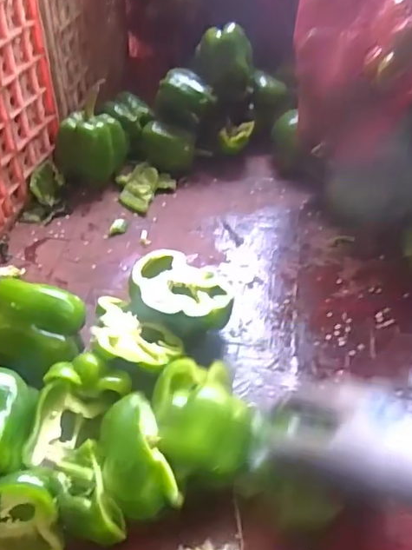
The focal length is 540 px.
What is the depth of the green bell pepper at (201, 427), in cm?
45.7
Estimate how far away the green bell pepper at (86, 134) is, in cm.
77.5
